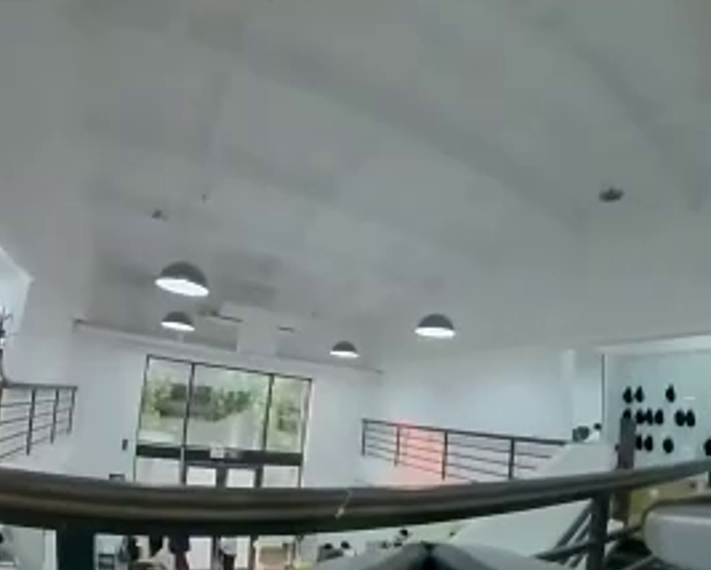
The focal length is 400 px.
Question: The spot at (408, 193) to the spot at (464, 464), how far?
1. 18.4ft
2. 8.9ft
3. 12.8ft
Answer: 3

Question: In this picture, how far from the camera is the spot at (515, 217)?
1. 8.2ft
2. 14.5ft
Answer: 2

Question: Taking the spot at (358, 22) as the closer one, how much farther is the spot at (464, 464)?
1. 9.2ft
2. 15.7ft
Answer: 1

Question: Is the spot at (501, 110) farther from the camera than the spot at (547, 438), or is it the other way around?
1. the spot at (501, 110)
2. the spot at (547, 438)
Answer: 2

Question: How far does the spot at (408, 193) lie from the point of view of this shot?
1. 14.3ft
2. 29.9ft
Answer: 1

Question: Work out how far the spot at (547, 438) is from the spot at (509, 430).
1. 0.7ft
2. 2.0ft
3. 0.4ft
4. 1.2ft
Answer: 2

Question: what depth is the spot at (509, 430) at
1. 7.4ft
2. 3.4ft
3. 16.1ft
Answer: 3

